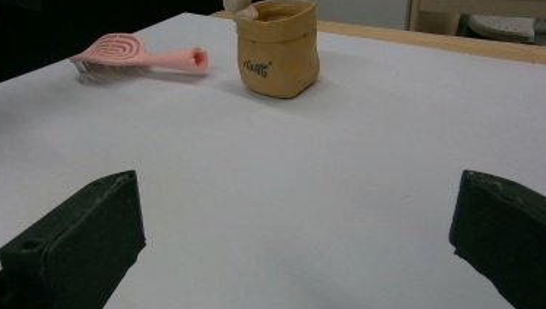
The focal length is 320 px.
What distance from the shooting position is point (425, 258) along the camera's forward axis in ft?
0.549

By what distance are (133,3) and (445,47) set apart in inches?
49.84

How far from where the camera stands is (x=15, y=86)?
1.542 ft

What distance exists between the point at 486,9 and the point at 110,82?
1.362 meters

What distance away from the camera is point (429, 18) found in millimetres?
1441

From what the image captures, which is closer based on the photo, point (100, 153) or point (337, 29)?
point (100, 153)

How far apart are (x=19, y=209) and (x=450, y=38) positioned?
1.691 ft

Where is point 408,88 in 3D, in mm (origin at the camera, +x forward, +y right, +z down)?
(304, 128, -63)

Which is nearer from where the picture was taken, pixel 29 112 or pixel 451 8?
pixel 29 112

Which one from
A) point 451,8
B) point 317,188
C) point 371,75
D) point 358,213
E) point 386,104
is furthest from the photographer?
point 451,8

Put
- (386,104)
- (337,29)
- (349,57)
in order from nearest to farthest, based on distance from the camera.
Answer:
(386,104), (349,57), (337,29)

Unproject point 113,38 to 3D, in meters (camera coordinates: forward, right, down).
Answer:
(0.450, -0.229, -0.166)

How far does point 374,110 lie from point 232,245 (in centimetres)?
17.5

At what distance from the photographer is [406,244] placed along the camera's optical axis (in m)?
0.176

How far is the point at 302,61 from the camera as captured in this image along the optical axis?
0.989 ft

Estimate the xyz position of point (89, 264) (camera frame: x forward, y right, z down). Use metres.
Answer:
(0.066, -0.039, 0.023)

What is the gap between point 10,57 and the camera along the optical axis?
1.009 metres

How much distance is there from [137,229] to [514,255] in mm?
93

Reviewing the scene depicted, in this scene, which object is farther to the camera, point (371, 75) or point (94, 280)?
point (371, 75)

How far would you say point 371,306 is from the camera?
0.152m

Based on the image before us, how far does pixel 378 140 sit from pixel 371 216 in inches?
3.05

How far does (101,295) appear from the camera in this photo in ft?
0.232

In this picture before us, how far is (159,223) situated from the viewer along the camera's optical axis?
8.42 inches
